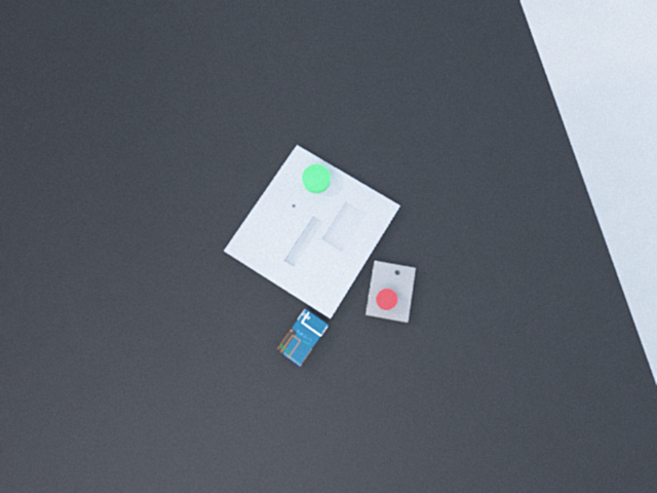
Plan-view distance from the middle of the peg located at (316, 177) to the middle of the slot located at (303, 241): 8.5 centimetres
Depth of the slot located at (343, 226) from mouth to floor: 0.4 centimetres
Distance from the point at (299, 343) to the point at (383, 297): 11.8 centimetres
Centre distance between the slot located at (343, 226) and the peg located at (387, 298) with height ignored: 10.9 centimetres
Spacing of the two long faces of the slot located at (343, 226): 3.1 centimetres
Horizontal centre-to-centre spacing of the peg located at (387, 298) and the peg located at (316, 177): 18.2 centimetres
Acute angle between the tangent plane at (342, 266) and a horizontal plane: 0°
